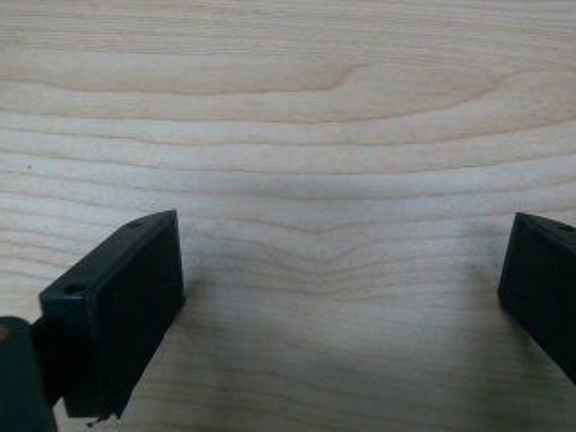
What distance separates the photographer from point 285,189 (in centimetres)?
11.6

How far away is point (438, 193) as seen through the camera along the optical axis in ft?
0.372

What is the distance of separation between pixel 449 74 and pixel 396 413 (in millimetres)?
111

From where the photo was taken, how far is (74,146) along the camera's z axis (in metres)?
0.126

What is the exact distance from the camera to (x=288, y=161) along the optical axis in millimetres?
120

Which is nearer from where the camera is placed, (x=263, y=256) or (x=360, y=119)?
(x=263, y=256)

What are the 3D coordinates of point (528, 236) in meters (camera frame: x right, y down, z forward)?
(0.049, 0.004, 0.078)

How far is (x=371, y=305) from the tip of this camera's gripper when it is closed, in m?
0.022

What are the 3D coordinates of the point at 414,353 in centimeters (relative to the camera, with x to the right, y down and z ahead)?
(3.1, 3.3, 9.3)

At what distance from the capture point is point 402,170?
0.386ft

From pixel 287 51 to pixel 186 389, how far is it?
0.116 m

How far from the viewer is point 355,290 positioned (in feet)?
0.332

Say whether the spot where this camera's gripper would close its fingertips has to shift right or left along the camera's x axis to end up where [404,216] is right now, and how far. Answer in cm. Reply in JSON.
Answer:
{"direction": "right", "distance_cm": 2.0}

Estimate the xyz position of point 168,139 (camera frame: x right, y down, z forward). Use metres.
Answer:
(-0.038, -0.024, 0.126)

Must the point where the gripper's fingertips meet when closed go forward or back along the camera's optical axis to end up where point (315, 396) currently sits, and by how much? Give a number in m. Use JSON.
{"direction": "back", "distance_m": 0.022}

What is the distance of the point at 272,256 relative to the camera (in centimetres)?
10.6

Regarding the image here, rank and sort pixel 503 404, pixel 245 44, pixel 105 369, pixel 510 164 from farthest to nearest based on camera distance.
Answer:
1. pixel 245 44
2. pixel 510 164
3. pixel 503 404
4. pixel 105 369

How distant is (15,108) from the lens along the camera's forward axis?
0.134 metres

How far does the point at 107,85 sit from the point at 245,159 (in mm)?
60

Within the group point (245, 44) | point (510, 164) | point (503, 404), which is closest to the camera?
point (503, 404)

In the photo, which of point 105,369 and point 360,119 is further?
point 360,119

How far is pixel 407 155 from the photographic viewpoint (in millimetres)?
120

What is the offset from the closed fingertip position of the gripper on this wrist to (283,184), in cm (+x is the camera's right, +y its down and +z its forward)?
(-1.4, -1.6, 0.5)

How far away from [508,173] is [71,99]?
0.475 ft

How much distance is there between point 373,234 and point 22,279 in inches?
3.74

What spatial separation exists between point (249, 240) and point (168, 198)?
2.8 centimetres

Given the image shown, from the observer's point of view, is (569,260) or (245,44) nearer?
(569,260)
